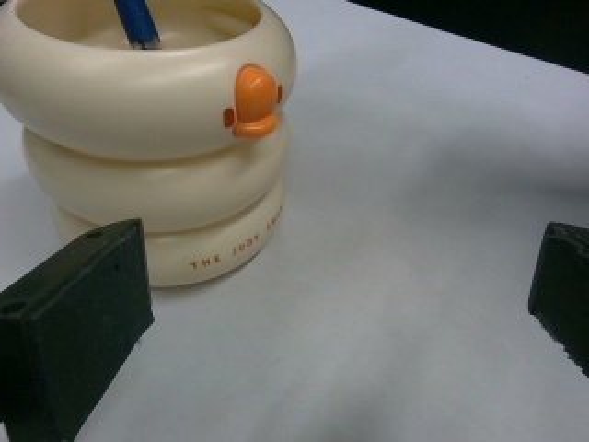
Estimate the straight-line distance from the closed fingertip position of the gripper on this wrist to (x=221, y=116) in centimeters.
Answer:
5.2

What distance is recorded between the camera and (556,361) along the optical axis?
0.165 meters

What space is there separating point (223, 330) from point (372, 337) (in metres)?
0.061

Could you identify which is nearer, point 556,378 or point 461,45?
point 556,378

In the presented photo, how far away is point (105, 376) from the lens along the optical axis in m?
0.069

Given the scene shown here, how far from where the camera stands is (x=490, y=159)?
26.9 cm

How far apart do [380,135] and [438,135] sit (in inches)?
1.76

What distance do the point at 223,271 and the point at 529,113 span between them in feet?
0.958

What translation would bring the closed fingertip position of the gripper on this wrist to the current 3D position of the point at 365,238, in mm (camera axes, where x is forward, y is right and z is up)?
(93, 25, -1)

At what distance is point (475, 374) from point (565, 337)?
0.293ft

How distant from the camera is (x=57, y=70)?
0.361 feet

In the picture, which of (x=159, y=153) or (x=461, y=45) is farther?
(x=461, y=45)

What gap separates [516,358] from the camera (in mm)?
164

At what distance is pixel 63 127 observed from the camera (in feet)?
0.388

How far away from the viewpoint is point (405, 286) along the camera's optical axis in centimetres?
18.6

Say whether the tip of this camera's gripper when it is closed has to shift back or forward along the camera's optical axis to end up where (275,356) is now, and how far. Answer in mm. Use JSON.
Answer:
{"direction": "forward", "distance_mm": 42}

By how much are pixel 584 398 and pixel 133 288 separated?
0.174m

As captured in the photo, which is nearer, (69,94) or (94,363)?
(94,363)

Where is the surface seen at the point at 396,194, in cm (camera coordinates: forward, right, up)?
(23.4, 6.0, 1.6)

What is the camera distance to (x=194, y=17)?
0.176 m

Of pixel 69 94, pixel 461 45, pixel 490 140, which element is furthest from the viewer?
pixel 461 45

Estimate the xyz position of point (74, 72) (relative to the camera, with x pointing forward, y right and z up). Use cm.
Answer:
(10.9, -6.0, 4.0)

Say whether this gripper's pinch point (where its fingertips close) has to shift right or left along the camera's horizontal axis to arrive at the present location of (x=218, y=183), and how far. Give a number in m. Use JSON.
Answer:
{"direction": "left", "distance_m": 0.038}

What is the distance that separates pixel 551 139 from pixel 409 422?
25.7 cm

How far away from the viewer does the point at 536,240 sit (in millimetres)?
217

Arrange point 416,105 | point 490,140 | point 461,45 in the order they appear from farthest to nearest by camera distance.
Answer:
point 461,45 > point 416,105 > point 490,140

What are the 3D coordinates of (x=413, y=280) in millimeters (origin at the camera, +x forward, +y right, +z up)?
(189, 56, -28)
